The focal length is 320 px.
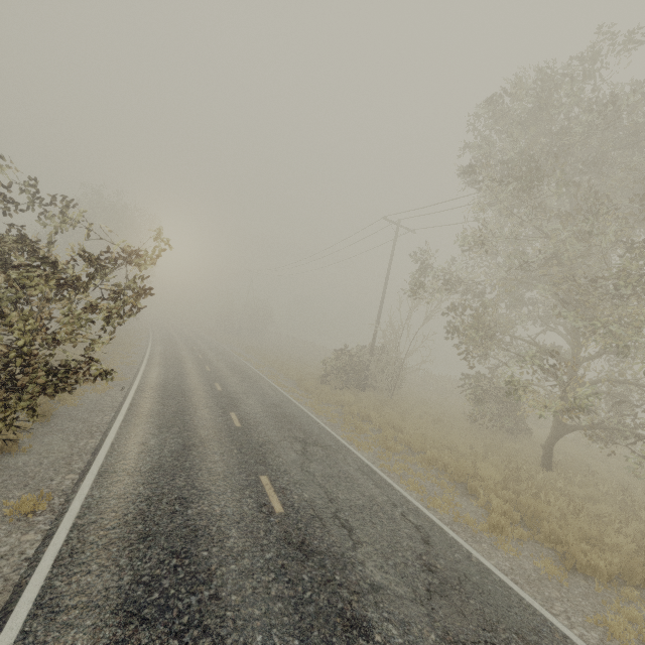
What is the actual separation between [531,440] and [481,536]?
10.9 m

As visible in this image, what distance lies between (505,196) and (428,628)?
1086cm

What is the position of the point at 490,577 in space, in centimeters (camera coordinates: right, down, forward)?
(302, 460, 580)

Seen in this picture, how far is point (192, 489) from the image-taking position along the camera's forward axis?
271 inches

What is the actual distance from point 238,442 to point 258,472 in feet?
6.10

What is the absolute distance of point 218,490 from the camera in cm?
698

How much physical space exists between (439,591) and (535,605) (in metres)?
1.70

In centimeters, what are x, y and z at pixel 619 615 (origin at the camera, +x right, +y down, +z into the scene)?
(522, 515, 567)

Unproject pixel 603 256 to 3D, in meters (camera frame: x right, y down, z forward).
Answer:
(7.83, -1.84, 9.00)

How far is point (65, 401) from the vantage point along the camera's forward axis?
36.9ft

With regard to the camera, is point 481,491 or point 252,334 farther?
point 252,334

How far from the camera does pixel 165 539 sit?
17.5 feet

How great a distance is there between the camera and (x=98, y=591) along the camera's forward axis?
14.0ft

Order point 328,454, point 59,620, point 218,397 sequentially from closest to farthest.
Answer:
1. point 59,620
2. point 328,454
3. point 218,397

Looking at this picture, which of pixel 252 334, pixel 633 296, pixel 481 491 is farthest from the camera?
pixel 252 334

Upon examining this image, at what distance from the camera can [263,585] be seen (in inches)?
185

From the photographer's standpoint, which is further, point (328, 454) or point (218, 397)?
point (218, 397)

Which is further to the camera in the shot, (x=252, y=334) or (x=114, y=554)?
(x=252, y=334)

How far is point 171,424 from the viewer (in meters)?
10.4

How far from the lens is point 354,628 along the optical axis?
425 cm

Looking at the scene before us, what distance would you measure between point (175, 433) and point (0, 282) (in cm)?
622

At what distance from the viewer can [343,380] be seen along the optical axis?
22109 millimetres

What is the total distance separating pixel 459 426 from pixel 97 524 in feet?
52.9
